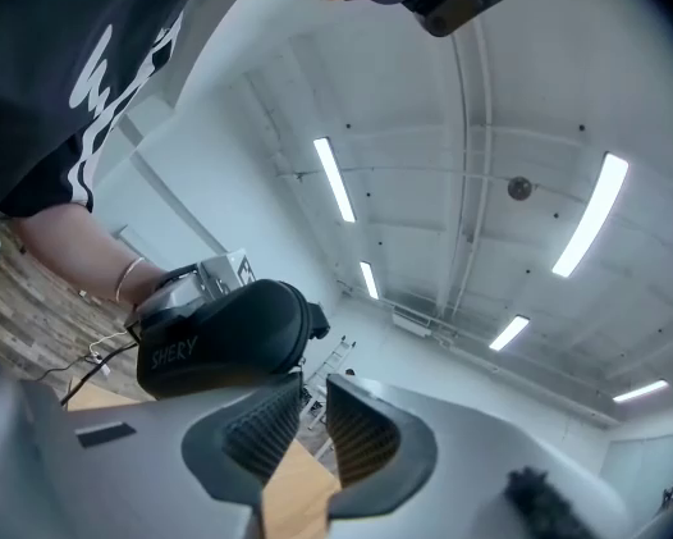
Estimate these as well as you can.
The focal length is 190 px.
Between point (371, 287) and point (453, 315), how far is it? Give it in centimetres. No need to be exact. Approx. 201 centimetres
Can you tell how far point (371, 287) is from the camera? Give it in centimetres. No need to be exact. Approx. 395 centimetres
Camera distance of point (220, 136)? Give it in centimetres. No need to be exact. Approx. 225 centimetres
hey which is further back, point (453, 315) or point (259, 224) Point (453, 315)
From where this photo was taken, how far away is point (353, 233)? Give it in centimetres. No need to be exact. Approx. 389 centimetres
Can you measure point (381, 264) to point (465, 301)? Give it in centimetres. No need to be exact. Approx. 191 centimetres
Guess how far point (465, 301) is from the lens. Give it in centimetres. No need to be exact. Approx. 358 centimetres
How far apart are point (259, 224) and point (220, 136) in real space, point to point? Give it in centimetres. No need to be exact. Approx. 159 centimetres
